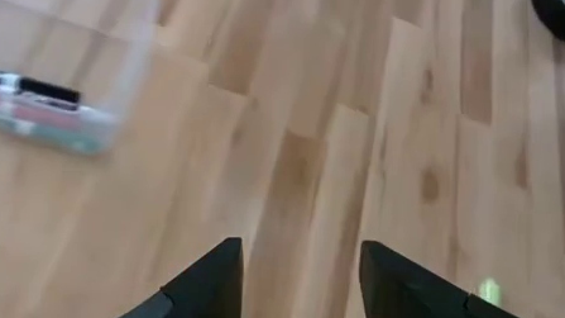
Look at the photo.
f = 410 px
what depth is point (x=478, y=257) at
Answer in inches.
15.2 inches
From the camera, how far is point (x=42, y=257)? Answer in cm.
28.6 centimetres
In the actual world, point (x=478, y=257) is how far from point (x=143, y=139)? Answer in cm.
32.5 centimetres
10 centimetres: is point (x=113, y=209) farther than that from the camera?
yes
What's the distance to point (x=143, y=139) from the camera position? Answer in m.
0.345 metres
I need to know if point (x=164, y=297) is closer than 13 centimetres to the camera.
yes
